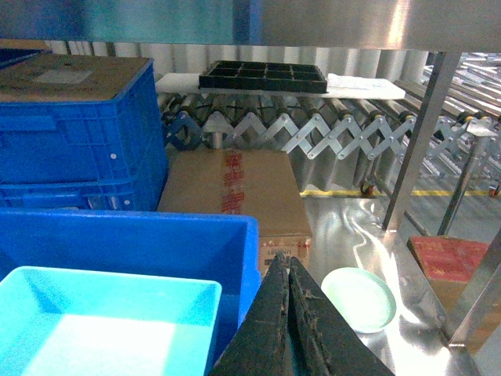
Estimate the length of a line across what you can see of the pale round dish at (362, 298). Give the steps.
Physical size ~ 17.6 cm
Edges: (339, 269), (384, 326)
Size in the image = sqrt((384 - 339)**2 + (326 - 269)**2) = 73 px
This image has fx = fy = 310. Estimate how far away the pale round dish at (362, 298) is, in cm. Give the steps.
Distance = focal length * physical size / size in the image = 310 * 17.6 / 73 = 74.7 cm
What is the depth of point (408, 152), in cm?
87.9
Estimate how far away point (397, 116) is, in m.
1.112
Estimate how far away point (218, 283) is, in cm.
45.9
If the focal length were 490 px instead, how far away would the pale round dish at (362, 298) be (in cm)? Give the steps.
Distance = focal length * physical size / size in the image = 490 * 17.6 / 73 = 118.1 cm
